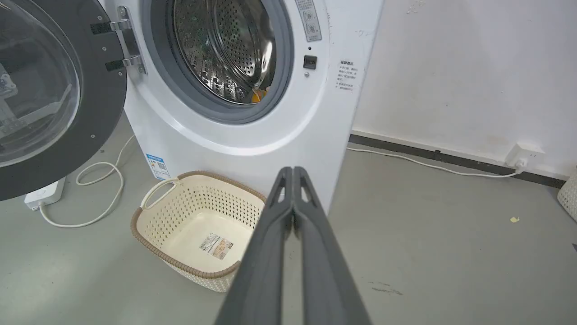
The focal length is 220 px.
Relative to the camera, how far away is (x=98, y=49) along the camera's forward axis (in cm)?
43.5

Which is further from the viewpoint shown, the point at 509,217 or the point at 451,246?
the point at 509,217

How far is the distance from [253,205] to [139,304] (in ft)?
1.15

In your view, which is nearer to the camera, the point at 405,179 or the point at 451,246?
the point at 451,246

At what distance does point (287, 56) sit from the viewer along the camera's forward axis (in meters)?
0.40

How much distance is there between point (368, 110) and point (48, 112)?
95.6 centimetres

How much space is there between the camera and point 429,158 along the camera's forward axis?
0.96m

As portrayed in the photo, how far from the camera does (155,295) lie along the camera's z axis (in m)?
0.52

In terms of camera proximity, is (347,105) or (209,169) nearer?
(347,105)

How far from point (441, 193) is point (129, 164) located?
1.23 metres

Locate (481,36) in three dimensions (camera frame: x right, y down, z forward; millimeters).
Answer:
(621, -399, 671)

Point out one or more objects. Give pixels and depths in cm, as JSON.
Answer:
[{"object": "door", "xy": [50, 90], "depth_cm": 35.3}]

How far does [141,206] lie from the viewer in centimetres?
53.2

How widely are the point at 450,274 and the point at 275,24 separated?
0.75 m

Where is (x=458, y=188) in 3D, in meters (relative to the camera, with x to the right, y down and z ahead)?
(0.670, 0.104, 0.844)

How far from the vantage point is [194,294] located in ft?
1.75

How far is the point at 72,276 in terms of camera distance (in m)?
0.55

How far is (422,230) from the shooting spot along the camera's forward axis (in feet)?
2.29
